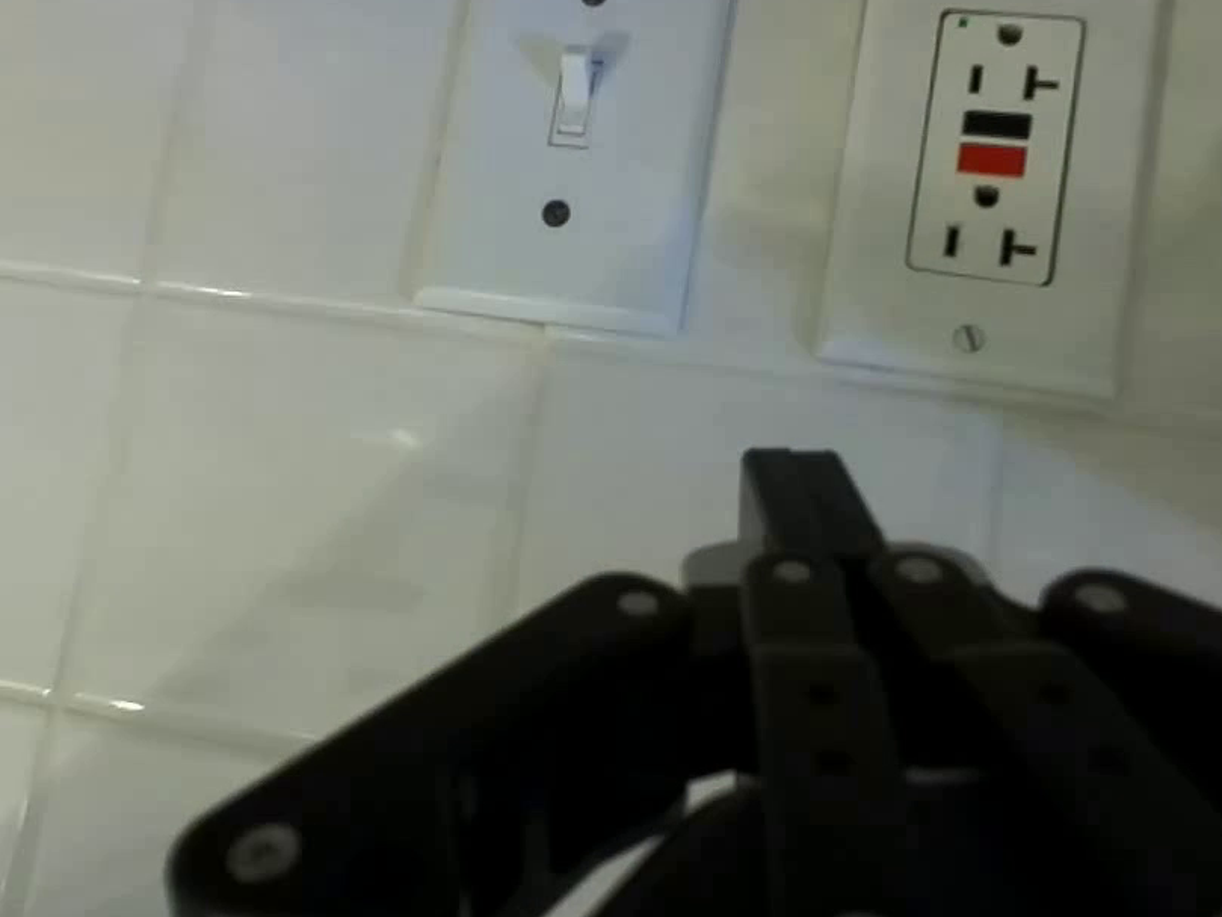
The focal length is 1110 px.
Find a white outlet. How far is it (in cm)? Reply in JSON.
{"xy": [985, 160], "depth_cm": 26.5}
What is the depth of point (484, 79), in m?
0.288
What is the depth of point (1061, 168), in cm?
26.2
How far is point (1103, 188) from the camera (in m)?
0.261
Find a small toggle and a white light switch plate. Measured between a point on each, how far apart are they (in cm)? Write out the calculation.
Small toggle: pixel (576, 91), depth: about 28.3 cm
White light switch plate: pixel (579, 266), depth: about 27.5 cm
Gap in the image plane: about 4.6 cm
Depth gap = 28.3 - 27.5 = 0.8 cm
Distance = sqrt(gap in the image plane^2 + depth gap^2) = sqrt(4.6^2 + 0.8^2) = 4.7 cm
